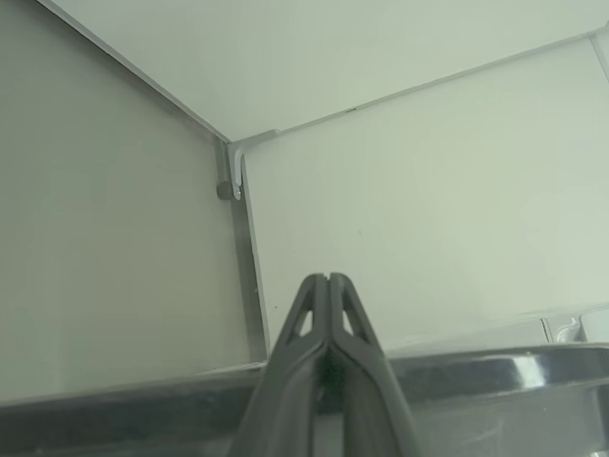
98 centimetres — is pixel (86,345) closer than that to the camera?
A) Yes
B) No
A
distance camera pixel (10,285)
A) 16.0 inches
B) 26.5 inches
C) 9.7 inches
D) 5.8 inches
B
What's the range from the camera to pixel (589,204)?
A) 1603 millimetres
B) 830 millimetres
B
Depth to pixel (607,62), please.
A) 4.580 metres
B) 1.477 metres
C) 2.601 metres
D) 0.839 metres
D
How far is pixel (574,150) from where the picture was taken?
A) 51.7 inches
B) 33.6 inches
B
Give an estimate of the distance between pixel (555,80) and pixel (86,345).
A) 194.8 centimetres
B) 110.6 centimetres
B
